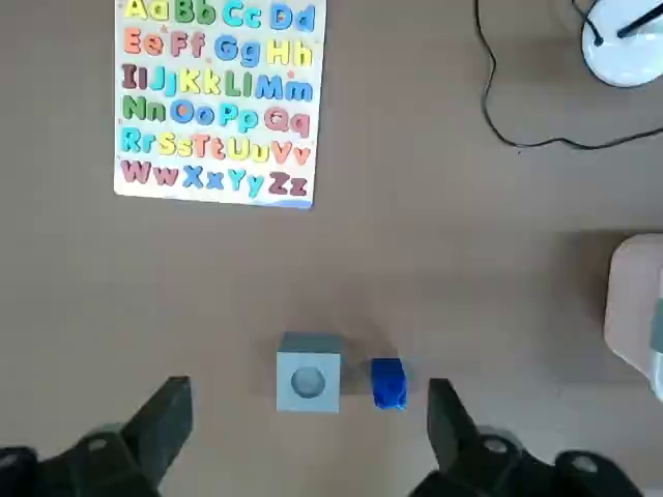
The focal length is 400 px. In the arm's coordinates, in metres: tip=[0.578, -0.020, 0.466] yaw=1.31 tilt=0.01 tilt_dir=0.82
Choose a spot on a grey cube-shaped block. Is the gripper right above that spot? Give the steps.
Grey cube-shaped block: pixel (307, 356)
Spot straight below the gripper: (330, 247)
Offset right in the image ≈ -0.032 m
Offset up in the image ≈ -0.147 m
Image right, in the arm's axes = (cos(yaw), sin(yaw)) = (cos(1.31), sin(1.31)) = (0.258, 0.966)
Image up, in the arm's axes = (-sin(yaw), cos(yaw)) = (-0.966, 0.258)
Move = offset right × image right + offset up × image up = -0.032 × (0.258, 0.966) + (-0.147) × (-0.966, 0.258) = (0.134, -0.069) m
Target = tip + move = (0.578, -0.020) + (0.134, -0.069) = (0.712, -0.089) m
Distance to move = √(0.134² + (-0.069)²) = 0.151 m
Lined up (within 0.02 m)? 0.151 ≥ 0.02, so no
